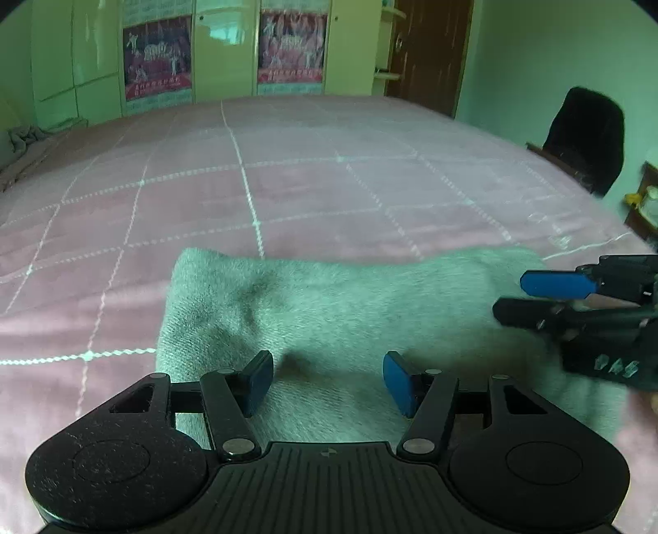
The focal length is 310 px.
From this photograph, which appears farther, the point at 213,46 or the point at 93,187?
the point at 213,46

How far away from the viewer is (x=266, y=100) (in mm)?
954

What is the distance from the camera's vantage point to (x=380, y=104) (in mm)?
1028

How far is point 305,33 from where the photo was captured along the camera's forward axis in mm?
1266

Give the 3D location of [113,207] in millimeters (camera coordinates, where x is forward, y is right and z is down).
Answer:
(397, -335, -124)

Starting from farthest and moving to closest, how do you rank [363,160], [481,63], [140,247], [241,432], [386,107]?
[481,63] > [386,107] > [363,160] > [140,247] > [241,432]

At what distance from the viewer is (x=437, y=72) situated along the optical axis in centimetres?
202.5

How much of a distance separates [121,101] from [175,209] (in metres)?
1.387

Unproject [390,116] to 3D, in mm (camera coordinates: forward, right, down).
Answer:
(884, 211, -550)

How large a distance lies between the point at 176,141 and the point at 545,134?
2.360 metres

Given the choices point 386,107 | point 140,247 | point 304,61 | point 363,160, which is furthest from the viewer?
point 304,61

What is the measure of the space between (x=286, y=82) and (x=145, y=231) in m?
1.514

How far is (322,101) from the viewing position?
3.187 feet

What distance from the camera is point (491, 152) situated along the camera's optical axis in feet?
2.320

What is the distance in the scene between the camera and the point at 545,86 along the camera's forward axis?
4.823 feet

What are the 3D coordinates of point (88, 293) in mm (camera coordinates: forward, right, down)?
(263, -256, 8)

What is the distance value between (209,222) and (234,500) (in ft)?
1.260

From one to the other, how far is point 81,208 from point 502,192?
30.80 inches

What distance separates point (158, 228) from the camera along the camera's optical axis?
36.5 centimetres

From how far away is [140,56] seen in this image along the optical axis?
1.006 metres

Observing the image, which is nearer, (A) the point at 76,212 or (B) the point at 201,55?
(A) the point at 76,212

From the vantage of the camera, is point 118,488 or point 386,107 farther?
point 386,107

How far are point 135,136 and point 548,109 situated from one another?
2.481 meters
